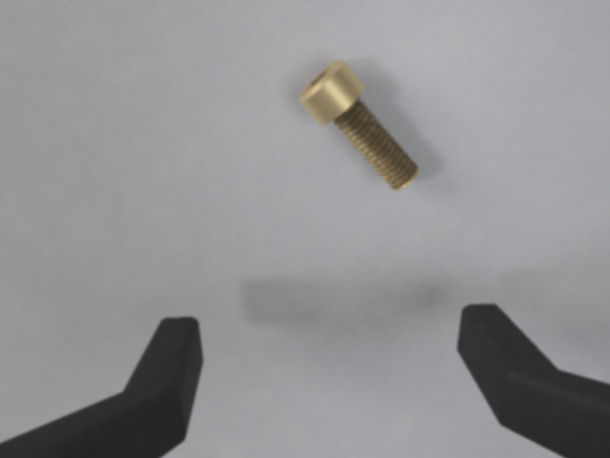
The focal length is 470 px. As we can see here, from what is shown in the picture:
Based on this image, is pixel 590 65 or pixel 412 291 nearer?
pixel 590 65

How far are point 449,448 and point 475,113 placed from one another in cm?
10.6

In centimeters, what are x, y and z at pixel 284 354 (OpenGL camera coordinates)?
(-0.6, -3.5, -13.2)

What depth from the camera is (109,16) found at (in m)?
0.096

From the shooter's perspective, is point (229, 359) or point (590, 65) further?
point (229, 359)

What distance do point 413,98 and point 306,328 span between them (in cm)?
6.6

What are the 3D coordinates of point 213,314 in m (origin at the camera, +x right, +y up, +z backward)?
(-0.025, -0.023, -0.125)

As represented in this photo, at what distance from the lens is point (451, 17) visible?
9.9 centimetres

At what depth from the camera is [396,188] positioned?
10.5 cm

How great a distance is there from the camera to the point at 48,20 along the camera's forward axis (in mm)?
95

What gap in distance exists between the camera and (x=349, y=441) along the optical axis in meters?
0.146

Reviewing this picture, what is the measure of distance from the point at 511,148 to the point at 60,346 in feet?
0.420

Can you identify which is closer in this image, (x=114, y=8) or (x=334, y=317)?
(x=114, y=8)

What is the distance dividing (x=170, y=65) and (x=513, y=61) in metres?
0.075

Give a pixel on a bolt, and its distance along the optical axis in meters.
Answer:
[357, 123], 0.098 meters

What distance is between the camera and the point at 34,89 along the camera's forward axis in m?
0.101

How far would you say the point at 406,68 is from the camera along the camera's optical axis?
10.2 centimetres

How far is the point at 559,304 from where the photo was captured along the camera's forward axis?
129 mm
